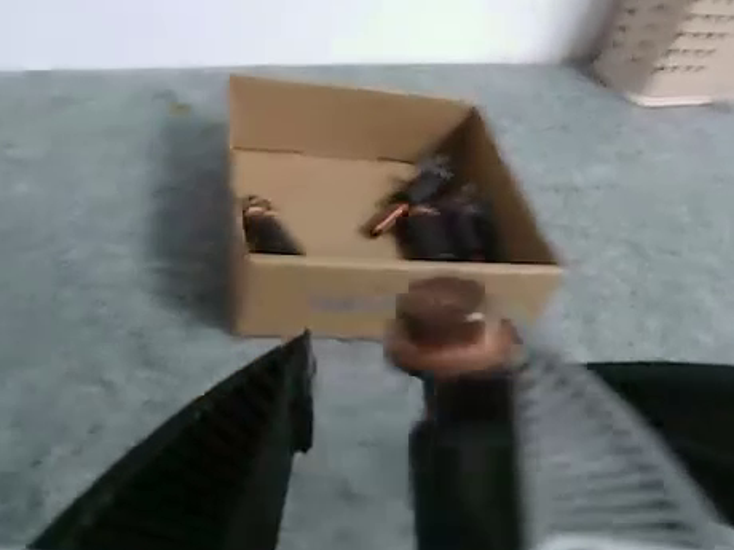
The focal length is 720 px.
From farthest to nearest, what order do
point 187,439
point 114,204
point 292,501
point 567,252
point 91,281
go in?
point 567,252 > point 114,204 > point 91,281 > point 292,501 > point 187,439

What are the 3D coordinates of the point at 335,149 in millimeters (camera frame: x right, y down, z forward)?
(-20, -81, 459)

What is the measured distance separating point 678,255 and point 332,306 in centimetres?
23.9

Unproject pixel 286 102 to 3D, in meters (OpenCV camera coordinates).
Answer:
(-0.049, -0.104, 0.430)

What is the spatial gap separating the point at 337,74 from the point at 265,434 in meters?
0.447

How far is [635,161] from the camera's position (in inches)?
20.16

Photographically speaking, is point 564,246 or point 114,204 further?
point 564,246

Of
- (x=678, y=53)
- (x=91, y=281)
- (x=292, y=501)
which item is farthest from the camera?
(x=678, y=53)

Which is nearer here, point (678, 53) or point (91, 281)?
point (91, 281)

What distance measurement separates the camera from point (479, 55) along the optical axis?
63.7 cm

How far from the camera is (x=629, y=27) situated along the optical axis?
588 millimetres

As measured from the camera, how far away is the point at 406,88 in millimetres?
521

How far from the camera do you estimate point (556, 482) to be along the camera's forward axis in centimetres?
8.7

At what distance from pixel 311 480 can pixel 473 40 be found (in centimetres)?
45.5

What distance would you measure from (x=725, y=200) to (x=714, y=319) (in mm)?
132

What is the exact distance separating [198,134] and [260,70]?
0.347 ft

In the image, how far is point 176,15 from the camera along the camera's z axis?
0.482m

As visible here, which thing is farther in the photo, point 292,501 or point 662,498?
point 292,501

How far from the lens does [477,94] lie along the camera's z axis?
0.534 m

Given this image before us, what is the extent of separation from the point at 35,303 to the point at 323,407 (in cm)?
13.3

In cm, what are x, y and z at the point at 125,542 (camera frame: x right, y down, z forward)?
(-2.7, 3.0, 8.2)

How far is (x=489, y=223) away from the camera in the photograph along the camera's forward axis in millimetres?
387

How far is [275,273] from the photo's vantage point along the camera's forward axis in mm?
314
